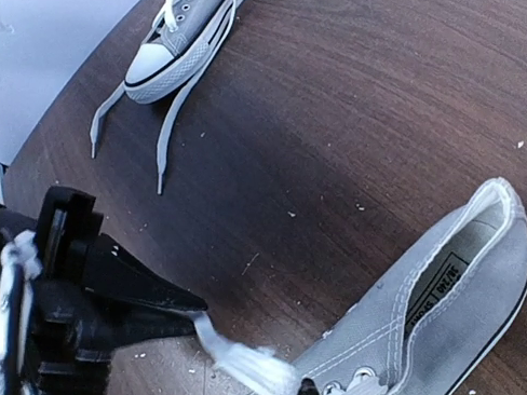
the depth at the white sole @ (x=163, y=83) in cm?
33.2
To get my fingers lined up with the white sole @ (x=163, y=83), which way and how far do I move sideways in cm?
left: 12.1
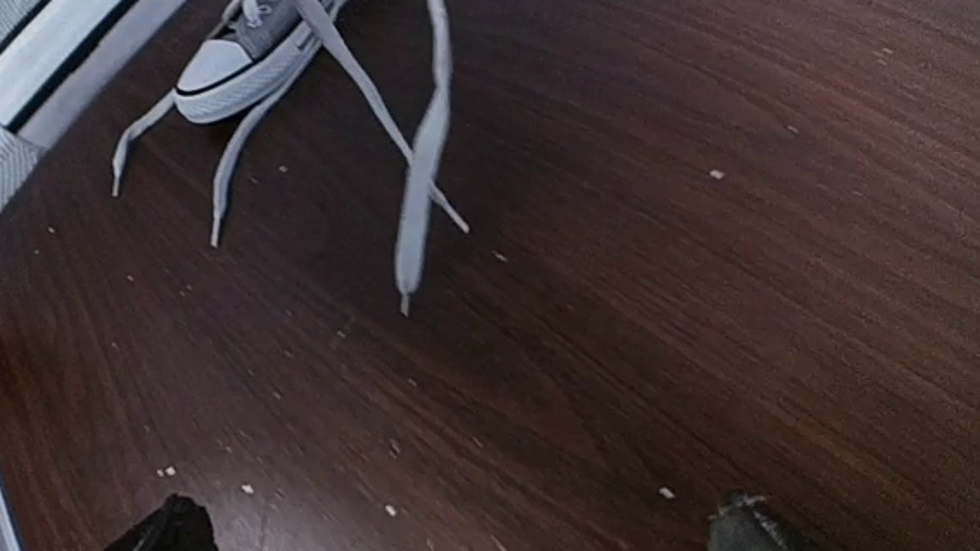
the depth at the white sole @ (x=63, y=82) in cm?
10.9
To get my fingers lined up with the white sole @ (x=63, y=82), which way and how far do I move sideways in cm?
left: 8.8
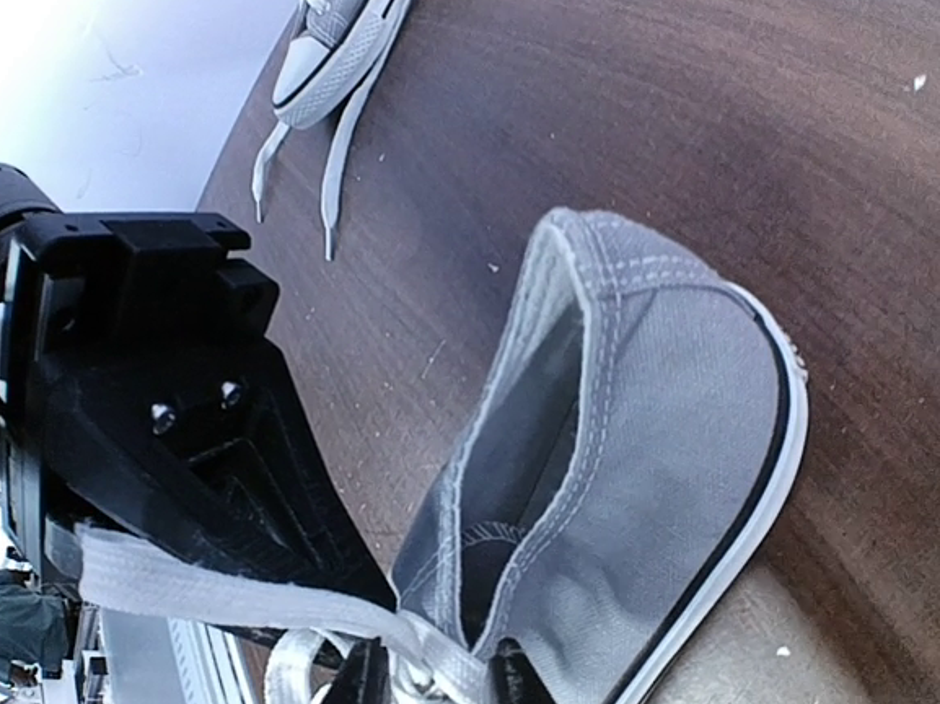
the depth at the grey shoe @ (x=616, y=479) in cm?
10.5
To get my fingers lined up with the grey shoe @ (x=616, y=479), which way and how far do I move sideways in cm?
right: 3.6
